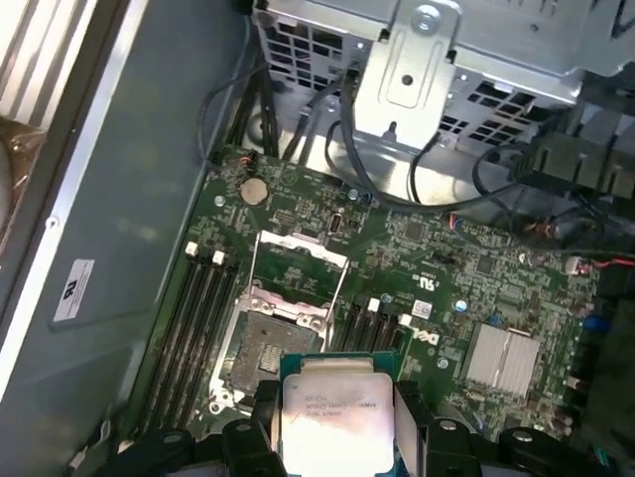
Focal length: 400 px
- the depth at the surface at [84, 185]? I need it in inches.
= 6.0
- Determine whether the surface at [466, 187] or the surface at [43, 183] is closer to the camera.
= surface at [43, 183]
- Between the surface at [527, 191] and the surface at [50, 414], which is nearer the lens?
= surface at [50, 414]
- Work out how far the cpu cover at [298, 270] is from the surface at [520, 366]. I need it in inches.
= 6.8
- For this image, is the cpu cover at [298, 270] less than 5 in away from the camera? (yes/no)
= no
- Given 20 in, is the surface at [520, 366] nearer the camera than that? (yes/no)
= yes
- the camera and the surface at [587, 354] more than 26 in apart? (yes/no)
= no
